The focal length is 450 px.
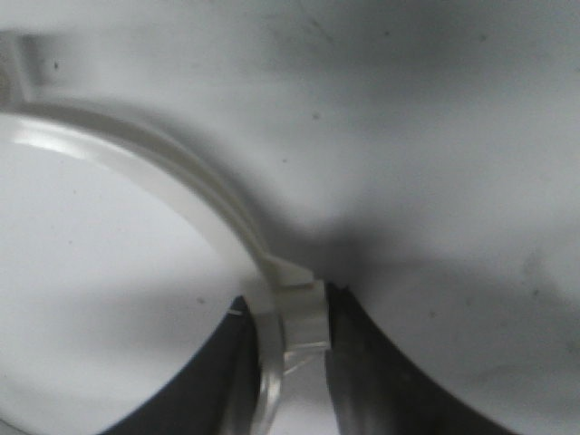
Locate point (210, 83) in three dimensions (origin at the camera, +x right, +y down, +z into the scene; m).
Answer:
(-0.019, -0.031, 0.112)

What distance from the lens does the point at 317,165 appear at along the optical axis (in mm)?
116

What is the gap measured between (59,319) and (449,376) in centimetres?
11.6

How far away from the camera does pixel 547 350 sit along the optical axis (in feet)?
0.407

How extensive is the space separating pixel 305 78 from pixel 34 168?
7.7 centimetres

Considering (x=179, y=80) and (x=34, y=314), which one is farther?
(x=34, y=314)

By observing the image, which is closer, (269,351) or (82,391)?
(269,351)

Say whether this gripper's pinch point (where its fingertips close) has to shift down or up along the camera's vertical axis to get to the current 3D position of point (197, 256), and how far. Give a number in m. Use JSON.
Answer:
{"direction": "up", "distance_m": 0.018}

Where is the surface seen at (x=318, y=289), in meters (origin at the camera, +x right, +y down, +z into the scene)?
(0.008, 0.020, 0.109)

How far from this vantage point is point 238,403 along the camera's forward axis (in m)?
0.079

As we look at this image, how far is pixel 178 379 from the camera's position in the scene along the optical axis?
0.252ft

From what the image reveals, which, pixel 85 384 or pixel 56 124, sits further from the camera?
pixel 85 384

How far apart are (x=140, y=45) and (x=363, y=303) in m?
0.089

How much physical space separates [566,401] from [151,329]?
0.122 metres

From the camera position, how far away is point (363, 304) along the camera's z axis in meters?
0.125

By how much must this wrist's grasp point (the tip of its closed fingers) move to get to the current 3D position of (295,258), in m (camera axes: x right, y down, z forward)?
(-0.001, -0.018, 0.007)

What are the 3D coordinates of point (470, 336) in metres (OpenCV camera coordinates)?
(0.051, 0.036, 0.125)

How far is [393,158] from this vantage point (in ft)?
0.372

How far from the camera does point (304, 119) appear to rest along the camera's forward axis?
113mm

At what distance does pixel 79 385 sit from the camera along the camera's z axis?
14.1cm

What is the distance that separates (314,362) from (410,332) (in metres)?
0.029

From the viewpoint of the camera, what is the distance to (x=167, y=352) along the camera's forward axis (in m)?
0.135

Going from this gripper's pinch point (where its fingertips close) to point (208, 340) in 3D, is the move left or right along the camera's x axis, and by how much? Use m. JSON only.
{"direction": "left", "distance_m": 0.019}

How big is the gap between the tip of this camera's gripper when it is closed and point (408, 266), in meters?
0.034

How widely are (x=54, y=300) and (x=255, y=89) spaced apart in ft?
0.284
